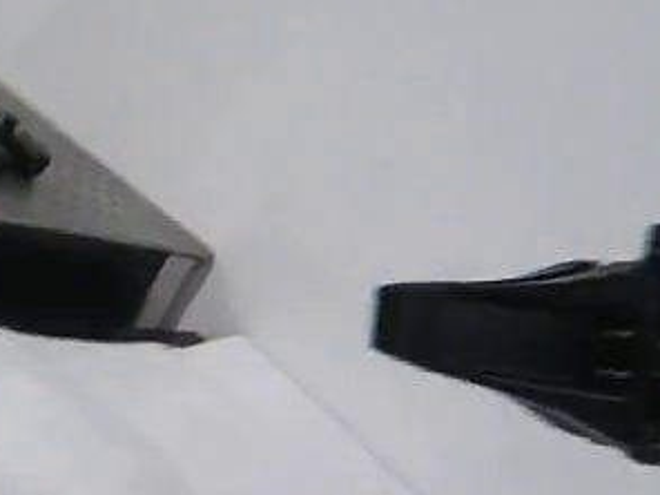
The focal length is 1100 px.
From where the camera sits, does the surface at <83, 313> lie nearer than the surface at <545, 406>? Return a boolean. false
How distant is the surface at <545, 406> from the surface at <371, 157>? 622 mm
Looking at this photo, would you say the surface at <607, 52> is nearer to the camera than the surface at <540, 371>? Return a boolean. false
